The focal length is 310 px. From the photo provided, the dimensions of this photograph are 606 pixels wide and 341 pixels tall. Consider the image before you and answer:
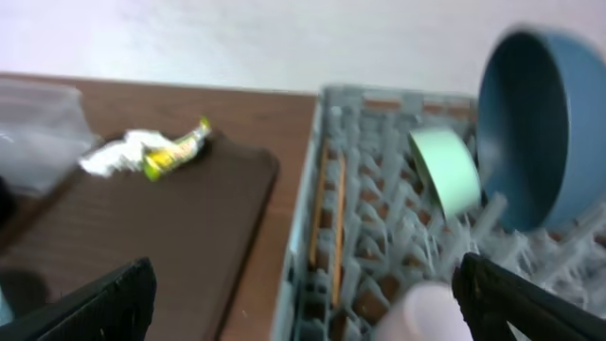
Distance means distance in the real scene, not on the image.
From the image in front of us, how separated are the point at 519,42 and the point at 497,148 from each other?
5.25 inches

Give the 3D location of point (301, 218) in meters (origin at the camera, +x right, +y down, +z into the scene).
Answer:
(0.001, 0.046, 0.288)

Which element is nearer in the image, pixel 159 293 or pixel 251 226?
pixel 159 293

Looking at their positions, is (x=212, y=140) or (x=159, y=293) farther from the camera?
(x=212, y=140)

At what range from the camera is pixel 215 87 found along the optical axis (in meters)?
0.680

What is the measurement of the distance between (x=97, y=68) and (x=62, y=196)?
389 millimetres

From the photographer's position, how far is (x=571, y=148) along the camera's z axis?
0.211 meters

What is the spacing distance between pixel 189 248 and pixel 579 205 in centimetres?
38.1

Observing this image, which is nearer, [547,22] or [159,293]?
[159,293]

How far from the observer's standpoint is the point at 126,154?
464 millimetres

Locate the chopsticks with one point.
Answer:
(339, 224)

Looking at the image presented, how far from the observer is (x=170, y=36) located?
0.616 m

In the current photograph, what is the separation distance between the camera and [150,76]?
67.9cm

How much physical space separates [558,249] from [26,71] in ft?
3.469

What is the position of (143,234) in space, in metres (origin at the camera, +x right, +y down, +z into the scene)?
(-0.197, 0.082, 0.383)

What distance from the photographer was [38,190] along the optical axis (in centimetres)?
42.5

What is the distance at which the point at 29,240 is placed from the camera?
1.214 feet

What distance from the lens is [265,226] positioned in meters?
0.399
